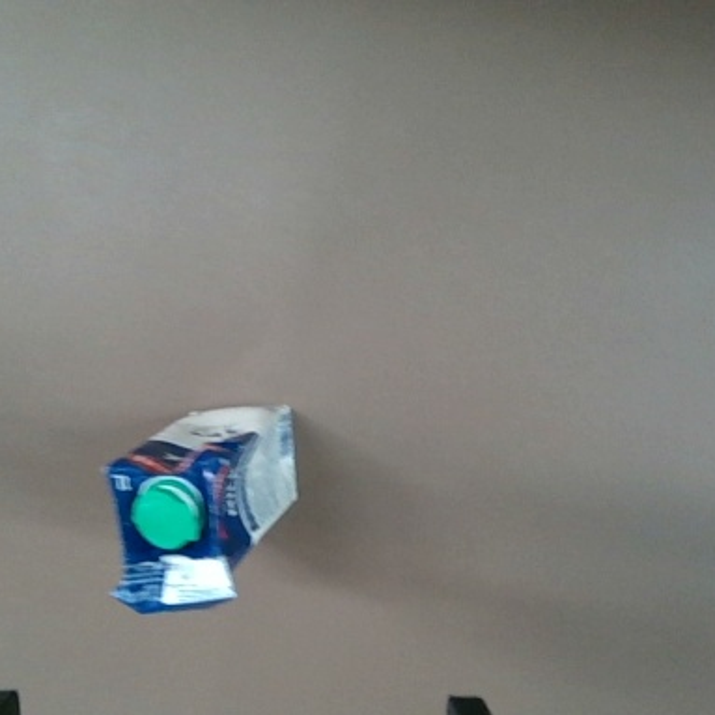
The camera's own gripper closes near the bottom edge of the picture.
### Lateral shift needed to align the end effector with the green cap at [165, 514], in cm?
About 4.6 cm to the left, I think.

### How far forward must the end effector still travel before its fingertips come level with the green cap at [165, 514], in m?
Looks like 0.182 m.

